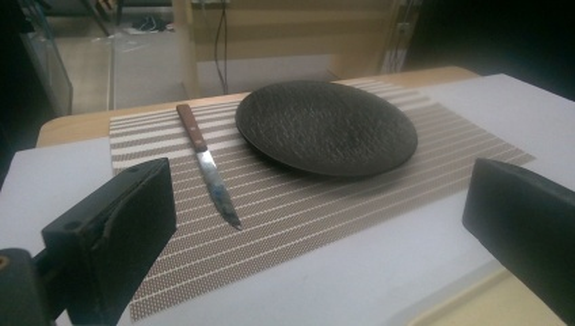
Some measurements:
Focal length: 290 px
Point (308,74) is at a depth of 211.5 cm.
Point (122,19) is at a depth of 278.9 cm.
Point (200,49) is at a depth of 141.7 cm.
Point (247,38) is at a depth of 148.8 cm.
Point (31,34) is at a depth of 103.3 cm.
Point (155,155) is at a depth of 29.8 cm.
